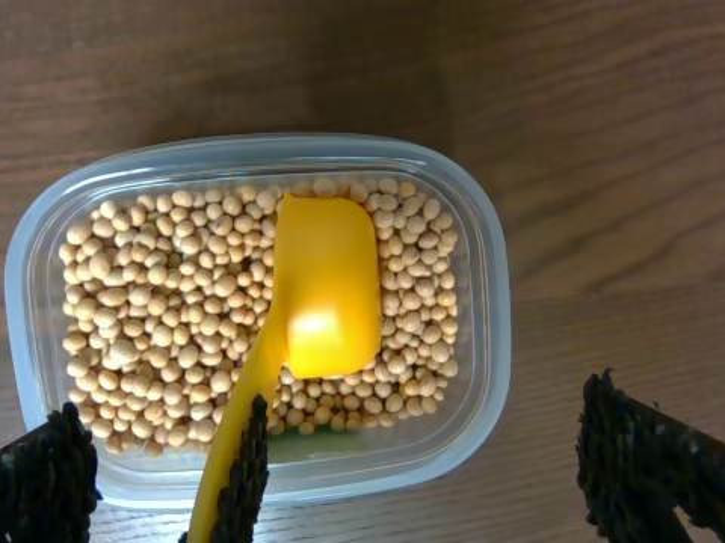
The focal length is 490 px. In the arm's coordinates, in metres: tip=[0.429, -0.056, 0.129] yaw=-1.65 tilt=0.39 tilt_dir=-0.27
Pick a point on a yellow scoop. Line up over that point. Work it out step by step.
Yellow scoop: pixel (317, 337)
Spot straight below the gripper: (307, 368)
Gap right in the picture: about 0.003 m
Gap up in the picture: about 0.010 m
Picture right, in the arm's axes = (cos(yaw), sin(yaw)) = (cos(-1.65), sin(-1.65)) = (-0.079, -0.997)
Picture up, in the arm's axes = (-sin(yaw), cos(yaw)) = (0.997, -0.079)
Move = gap right * picture right + gap up * picture up = 0.003 * (-0.079, -0.997) + 0.010 * (0.997, -0.079) = (0.010, -0.004) m
New position = tip + move = (0.429, -0.056) + (0.010, -0.004) = (0.439, -0.060) m
Length of the move = sqrt(0.010^2 + (-0.004)^2) = 0.011 m
Lined up before moving (within 0.02 m)? 0.011 < 0.02, so yes
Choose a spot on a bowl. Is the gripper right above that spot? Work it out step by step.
Bowl: pixel (328, 466)
Spot straight below the gripper: (307, 368)
Gap right in the picture: about 0.008 m
Gap up in the picture: about -0.036 m
Picture right, in the arm's axes = (cos(yaw), sin(yaw)) = (cos(-1.65), sin(-1.65)) = (-0.079, -0.997)
Picture up, in the arm's axes = (-sin(yaw), cos(yaw)) = (0.997, -0.079)
Move = gap right * picture right + gap up * picture up = 0.008 * (-0.079, -0.997) + (-0.036) * (0.997, -0.079) = (-0.037, -0.005) m
New position = tip + move = (0.429, -0.056) + (-0.037, -0.005) = (0.392, -0.061) m
Length of the move = sqrt((-0.037)^2 + (-0.005)^2) = 0.037 m
Lined up (within 0.02 m)? 0.037 >= 0.02, so no
